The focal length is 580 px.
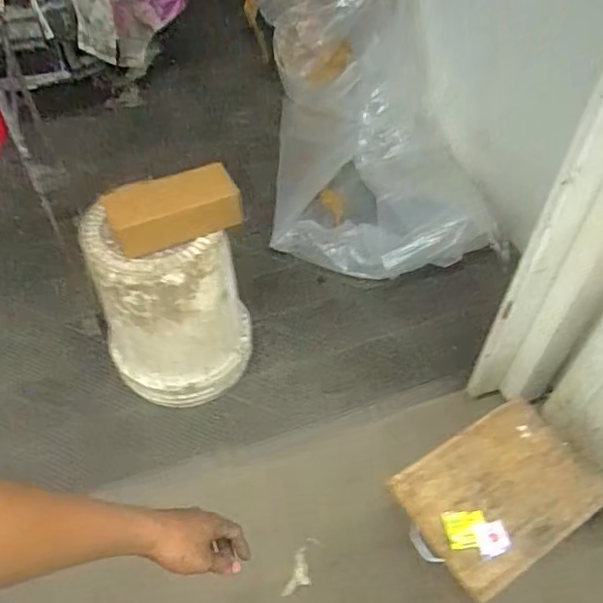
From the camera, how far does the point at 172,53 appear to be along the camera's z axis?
2724 millimetres

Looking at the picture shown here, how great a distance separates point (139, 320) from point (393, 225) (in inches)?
37.28

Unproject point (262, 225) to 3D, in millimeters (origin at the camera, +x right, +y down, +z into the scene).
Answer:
(-131, -252, 2037)

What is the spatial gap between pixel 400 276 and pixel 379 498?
30.57 inches

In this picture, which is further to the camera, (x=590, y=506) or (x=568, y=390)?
(x=568, y=390)

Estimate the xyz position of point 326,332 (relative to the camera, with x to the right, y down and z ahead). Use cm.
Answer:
(8.3, 10.9, 186.3)

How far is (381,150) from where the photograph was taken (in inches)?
89.34

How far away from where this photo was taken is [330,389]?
1.718 m

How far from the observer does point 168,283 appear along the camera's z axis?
1307 millimetres

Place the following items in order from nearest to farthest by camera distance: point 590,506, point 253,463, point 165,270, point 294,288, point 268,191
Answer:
point 590,506 < point 165,270 < point 253,463 < point 294,288 < point 268,191

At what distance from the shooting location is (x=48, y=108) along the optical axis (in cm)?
237.4

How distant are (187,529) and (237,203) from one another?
0.868 meters

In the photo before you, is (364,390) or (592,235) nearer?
(592,235)

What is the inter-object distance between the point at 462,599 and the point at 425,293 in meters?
0.941

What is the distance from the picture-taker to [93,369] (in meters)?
1.786

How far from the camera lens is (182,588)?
132.9cm

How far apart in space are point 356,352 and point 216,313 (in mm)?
527

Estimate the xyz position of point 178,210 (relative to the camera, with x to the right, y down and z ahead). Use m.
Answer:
(-0.270, -0.193, 1.311)

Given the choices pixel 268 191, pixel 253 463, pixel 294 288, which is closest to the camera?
pixel 253 463

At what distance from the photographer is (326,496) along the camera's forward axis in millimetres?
1513

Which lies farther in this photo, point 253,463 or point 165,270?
point 253,463

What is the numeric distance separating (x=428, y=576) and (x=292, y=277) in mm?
1020

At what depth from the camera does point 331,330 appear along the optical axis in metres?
1.868
